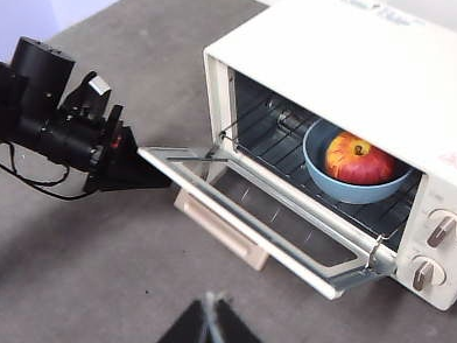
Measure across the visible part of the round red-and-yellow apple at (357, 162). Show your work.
Real size ≈ 7.6 cm
Endpoints: (327, 148), (390, 179)
Size in pixels = sqrt((390 - 327)^2 + (179 - 148)^2) = 70 px
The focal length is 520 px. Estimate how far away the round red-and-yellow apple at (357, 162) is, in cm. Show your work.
Depth = focal length * real size / size in pixels = 520 * 7.6 / 70 = 56.5 cm
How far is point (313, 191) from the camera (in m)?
0.63
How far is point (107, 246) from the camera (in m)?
0.69
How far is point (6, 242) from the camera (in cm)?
70.3
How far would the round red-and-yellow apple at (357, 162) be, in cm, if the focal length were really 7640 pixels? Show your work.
Depth = focal length * real size / size in pixels = 7640 * 7.6 / 70 = 829.5 cm
